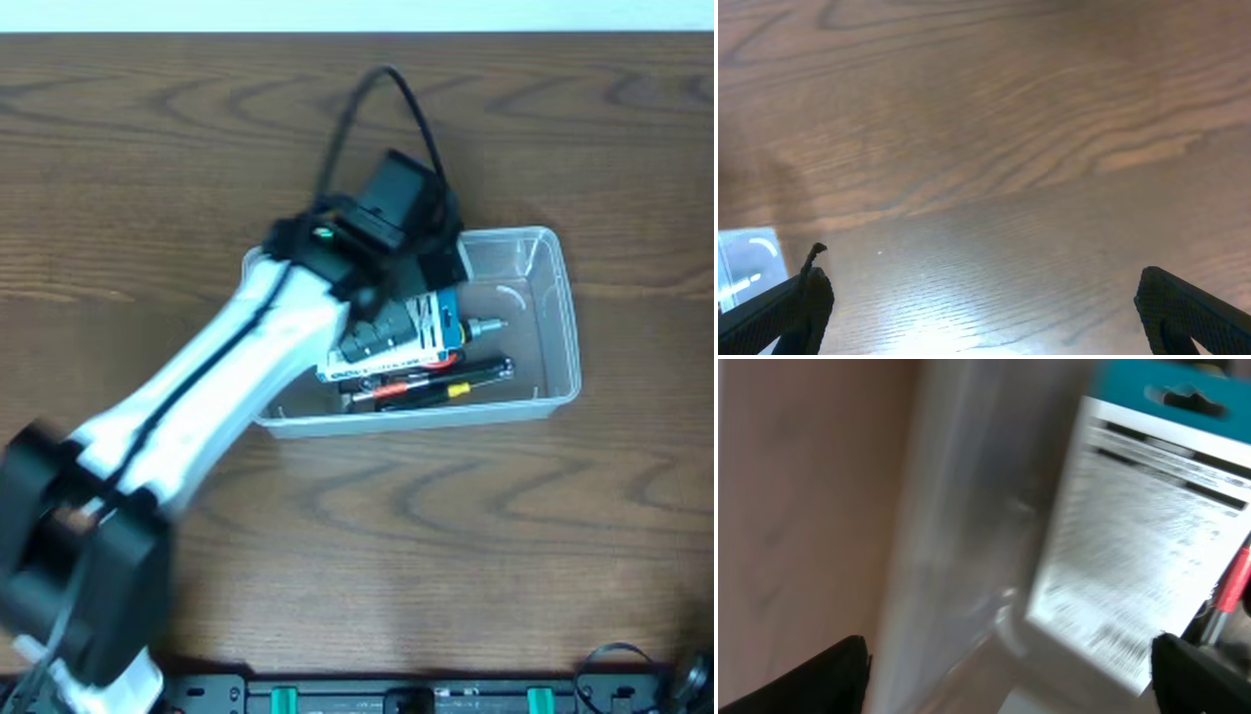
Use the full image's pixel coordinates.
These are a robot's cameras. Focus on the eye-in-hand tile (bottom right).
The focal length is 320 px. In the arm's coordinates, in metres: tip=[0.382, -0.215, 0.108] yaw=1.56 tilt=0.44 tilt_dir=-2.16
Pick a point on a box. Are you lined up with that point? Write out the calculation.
Box: at (1161, 546)
Where the gripper would land: (1073, 572)
Error right in the image ≈ 0.039 m
Error up in the image ≈ 0.021 m
Image right, in the arm's axes = (cos(yaw), sin(yaw)) = (cos(1.56), sin(1.56)) = (0.011, 1.000)
Image up, in the arm's axes = (-sin(yaw), cos(yaw)) = (-1.000, 0.011)
Move = error right × image right + error up × image up = 0.039 × (0.011, 1.000) + 0.021 × (-1.000, 0.011) = (-0.021, 0.039) m
New position = tip + move = (0.382, -0.215) + (-0.021, 0.039) = (0.361, -0.176) m
Length of the move = √((-0.021)² + 0.039²) = 0.044 m
Lined up (within 0.02 m)? 0.044 ≥ 0.02, so no
